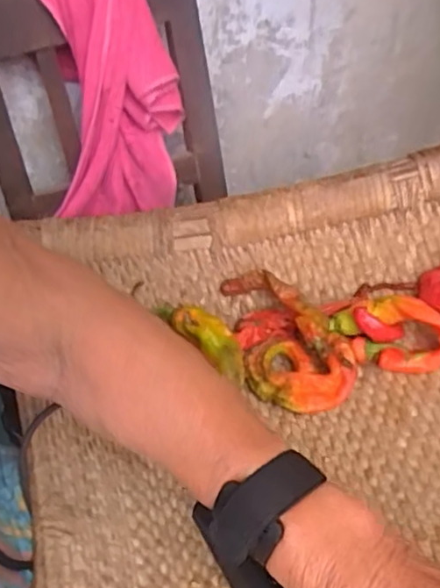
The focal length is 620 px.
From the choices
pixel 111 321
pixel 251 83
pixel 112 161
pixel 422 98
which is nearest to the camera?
pixel 111 321

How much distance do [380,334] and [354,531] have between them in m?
0.215

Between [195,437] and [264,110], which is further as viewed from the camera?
[264,110]

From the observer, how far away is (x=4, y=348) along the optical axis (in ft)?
0.981

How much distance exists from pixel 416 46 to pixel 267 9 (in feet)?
0.923

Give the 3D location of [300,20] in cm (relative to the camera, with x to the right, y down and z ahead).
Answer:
(10.9, -37.3, 89.0)

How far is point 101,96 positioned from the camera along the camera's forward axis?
62.8cm

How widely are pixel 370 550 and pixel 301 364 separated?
205mm

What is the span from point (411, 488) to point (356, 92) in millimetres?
740

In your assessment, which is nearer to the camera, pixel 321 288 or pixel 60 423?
pixel 60 423

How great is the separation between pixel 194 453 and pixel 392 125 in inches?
34.29

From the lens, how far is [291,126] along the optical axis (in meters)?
0.966

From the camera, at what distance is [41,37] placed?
60.6cm

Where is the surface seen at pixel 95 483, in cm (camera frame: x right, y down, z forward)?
(-8.1, 12.3, 39.5)

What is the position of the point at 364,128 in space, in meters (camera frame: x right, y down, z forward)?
(0.228, -0.260, 1.019)

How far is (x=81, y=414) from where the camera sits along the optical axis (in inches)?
13.24

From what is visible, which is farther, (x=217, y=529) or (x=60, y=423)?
(x=60, y=423)

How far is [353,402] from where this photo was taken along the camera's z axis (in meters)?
0.460

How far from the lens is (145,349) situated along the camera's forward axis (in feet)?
1.048

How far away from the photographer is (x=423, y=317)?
47.8 centimetres

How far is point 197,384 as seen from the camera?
0.312 metres

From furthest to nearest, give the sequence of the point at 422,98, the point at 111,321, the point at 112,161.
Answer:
the point at 422,98, the point at 112,161, the point at 111,321

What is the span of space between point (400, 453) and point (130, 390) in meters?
0.207
